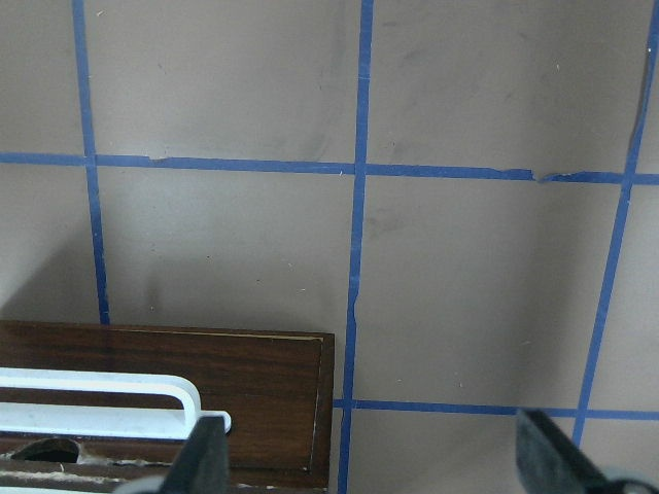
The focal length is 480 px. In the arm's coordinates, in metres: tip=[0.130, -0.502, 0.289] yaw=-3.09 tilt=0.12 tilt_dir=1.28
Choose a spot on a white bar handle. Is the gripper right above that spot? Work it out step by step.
White bar handle: pixel (60, 419)
Spot straight below the gripper: (357, 246)
Offset right in the image ≈ -0.197 m
Offset up in the image ≈ -0.081 m
Image right, in the arm's axes = (cos(yaw), sin(yaw)) = (cos(-3.09), sin(-3.09)) = (-0.999, -0.052)
Image up, in the arm's axes = (-sin(yaw), cos(yaw)) = (0.052, -0.999)
Move = offset right * image right + offset up * image up = -0.197 * (-0.999, -0.052) + (-0.081) * (0.052, -0.999) = (0.193, 0.091) m
Goal = tip + move = (0.130, -0.502) + (0.193, 0.091) = (0.323, -0.411) m
Length of the move = sqrt(0.193^2 + 0.091^2) = 0.213 m
Lined up (within 0.02 m)? 0.213 >= 0.02, so no
